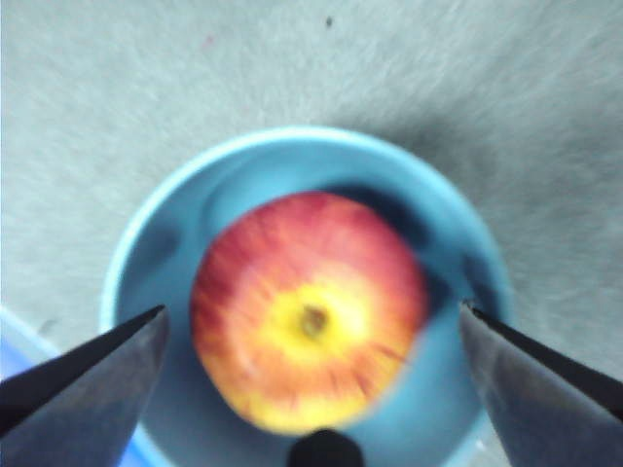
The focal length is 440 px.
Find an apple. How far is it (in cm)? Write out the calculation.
Location: (308, 301)
Opposite edges: (223, 397), (387, 224)
Size in the image = sqrt((387 - 223)**2 + (397 - 224)**2) = 238 px
Real size ~ 6.9 cm
Distance = focal length * real size / size in the image = 440 * 6.9 / 238 = 12.8 cm
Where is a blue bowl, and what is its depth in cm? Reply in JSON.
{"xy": [431, 420], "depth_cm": 14.1}
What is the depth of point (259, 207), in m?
0.126
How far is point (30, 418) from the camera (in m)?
0.074
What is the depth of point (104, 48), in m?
0.183
